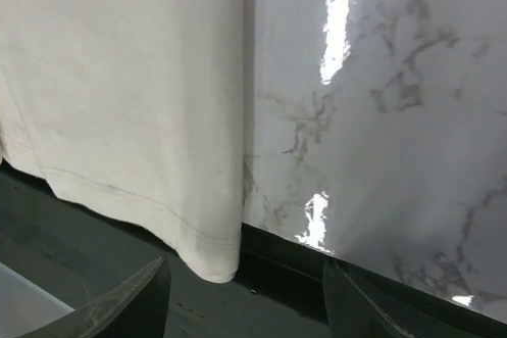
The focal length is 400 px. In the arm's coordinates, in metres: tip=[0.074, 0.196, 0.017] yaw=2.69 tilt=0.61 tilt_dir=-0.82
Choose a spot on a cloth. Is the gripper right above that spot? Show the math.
Cloth: pixel (108, 65)
Spot straight below the gripper: (262, 249)
Error right in the picture ≈ -0.063 m
Error up in the picture ≈ 0.062 m
Picture right, in the arm's axes = (cos(yaw), sin(yaw)) = (cos(2.69), sin(2.69)) = (-0.900, 0.436)
Picture up, in the arm's axes = (-sin(yaw), cos(yaw)) = (-0.436, -0.900)
Move = error right × picture right + error up × picture up = -0.063 × (-0.900, 0.436) + 0.062 × (-0.436, -0.900) = (0.030, -0.083) m
New position = tip + move = (0.074, 0.196) + (0.030, -0.083) = (0.104, 0.113) m
Distance to move = √(0.030² + (-0.083)²) = 0.088 m
Lined up (within 0.02 m)? 0.088 ≥ 0.02, so no
